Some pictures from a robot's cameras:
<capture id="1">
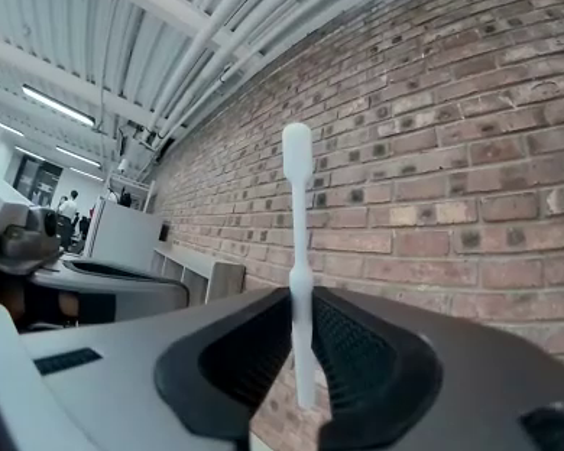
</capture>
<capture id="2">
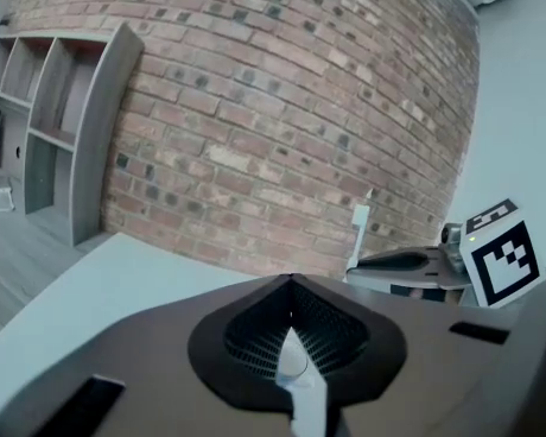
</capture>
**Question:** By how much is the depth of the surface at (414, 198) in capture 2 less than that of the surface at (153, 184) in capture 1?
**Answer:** 210 cm.

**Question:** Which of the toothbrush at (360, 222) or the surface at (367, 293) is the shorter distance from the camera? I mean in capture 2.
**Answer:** The surface at (367, 293).

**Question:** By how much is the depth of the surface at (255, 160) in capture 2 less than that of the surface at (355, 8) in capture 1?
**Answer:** 19 cm.

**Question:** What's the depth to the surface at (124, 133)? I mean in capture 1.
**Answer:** 272 cm.

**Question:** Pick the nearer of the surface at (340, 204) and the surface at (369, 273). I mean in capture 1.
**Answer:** The surface at (369, 273).

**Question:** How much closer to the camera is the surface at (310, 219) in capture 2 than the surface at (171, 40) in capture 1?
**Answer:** 77 cm.

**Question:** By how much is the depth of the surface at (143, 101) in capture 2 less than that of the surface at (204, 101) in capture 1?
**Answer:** 128 cm.

